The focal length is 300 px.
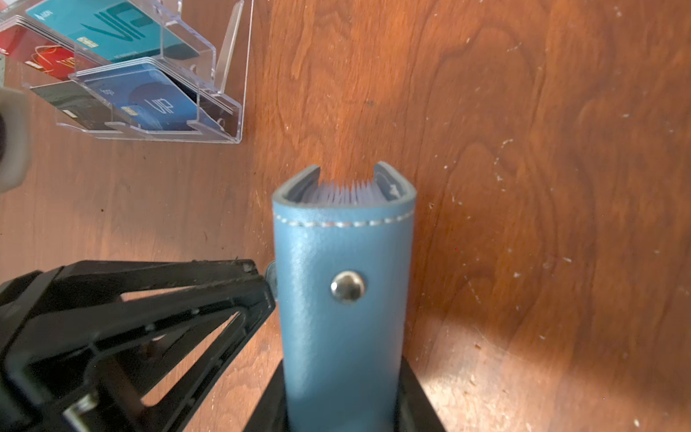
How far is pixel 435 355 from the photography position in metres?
0.135

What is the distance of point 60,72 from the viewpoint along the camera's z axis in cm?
22.9

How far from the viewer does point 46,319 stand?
9.4 cm

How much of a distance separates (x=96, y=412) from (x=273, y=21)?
191mm

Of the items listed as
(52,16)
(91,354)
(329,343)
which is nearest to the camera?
(329,343)

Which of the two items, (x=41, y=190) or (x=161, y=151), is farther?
(x=41, y=190)

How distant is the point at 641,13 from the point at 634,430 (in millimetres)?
132

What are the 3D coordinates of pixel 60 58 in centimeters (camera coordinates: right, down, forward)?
(-20.2, -10.4, 20.2)

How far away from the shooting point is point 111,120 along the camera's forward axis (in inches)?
8.73

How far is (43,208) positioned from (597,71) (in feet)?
1.703

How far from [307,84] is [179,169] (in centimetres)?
12.5

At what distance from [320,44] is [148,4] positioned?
8.4 cm

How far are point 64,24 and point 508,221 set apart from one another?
25.4 centimetres

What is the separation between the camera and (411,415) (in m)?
0.072

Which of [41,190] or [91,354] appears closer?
[91,354]

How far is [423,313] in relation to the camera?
5.38 inches

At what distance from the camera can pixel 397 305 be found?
2.48 inches

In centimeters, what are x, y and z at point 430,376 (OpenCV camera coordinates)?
(3.8, 6.7, 13.6)

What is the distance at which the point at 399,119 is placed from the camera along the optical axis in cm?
14.0

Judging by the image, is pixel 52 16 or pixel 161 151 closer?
pixel 52 16

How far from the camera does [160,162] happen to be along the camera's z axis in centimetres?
23.4

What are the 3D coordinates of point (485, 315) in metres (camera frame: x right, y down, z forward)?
(0.058, 0.038, 0.125)

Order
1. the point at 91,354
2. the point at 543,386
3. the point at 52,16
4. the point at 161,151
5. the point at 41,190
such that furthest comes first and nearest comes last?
the point at 41,190, the point at 161,151, the point at 52,16, the point at 543,386, the point at 91,354
